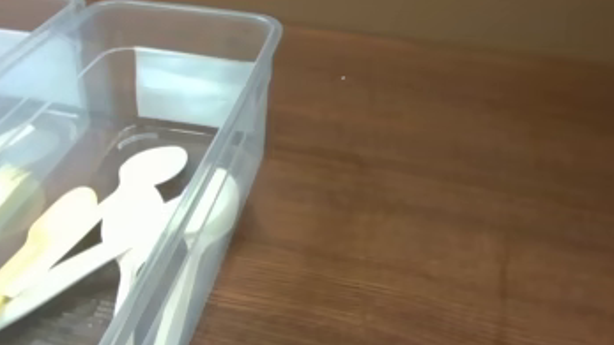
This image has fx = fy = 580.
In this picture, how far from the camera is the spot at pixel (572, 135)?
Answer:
Roughly 47.2 centimetres.
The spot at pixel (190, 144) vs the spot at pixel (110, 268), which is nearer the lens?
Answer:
The spot at pixel (110, 268) is closer to the camera.
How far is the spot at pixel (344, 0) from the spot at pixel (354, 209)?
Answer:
Looks like 29.1 centimetres.
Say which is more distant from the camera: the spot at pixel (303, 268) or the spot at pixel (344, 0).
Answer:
It's the spot at pixel (344, 0).
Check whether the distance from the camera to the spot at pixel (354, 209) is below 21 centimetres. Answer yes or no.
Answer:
No
